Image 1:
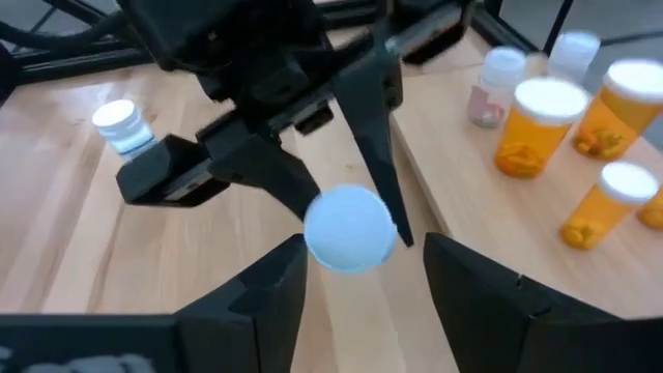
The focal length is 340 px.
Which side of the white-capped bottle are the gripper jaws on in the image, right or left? left
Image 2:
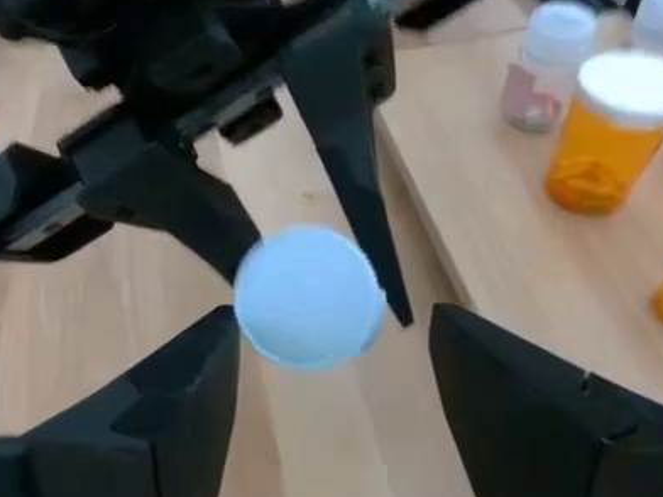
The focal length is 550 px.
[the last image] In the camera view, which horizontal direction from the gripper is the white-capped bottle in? right
